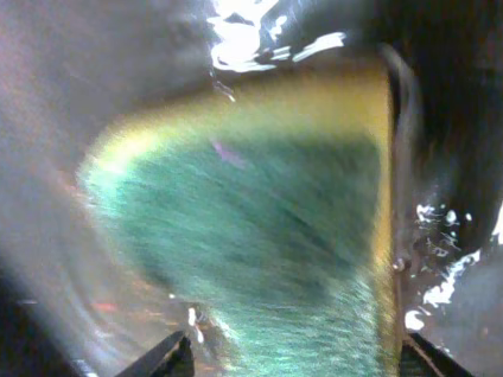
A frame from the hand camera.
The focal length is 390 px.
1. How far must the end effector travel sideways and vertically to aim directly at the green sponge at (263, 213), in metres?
Left: 0.006 m / up: 0.040 m
